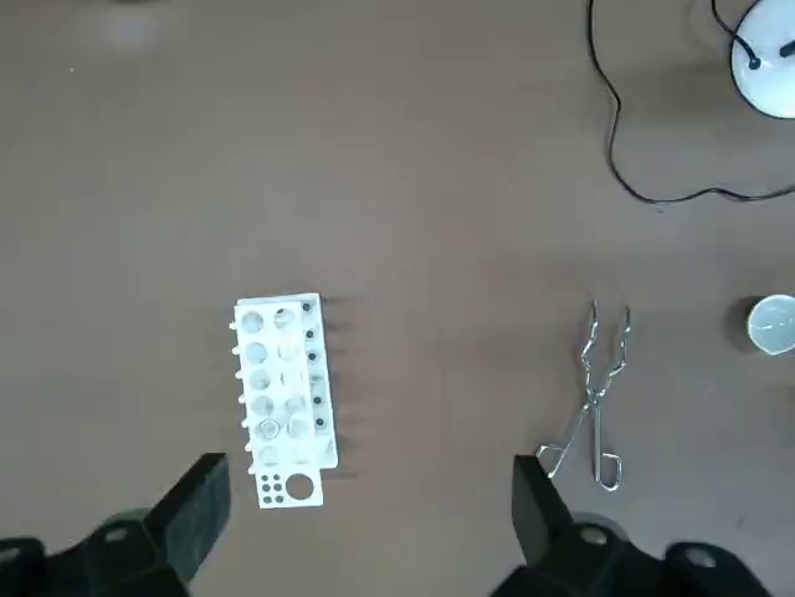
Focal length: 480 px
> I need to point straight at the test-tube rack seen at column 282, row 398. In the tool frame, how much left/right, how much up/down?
left: 12.0 cm, down: 9.1 cm
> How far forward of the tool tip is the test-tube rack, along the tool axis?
33.8 cm
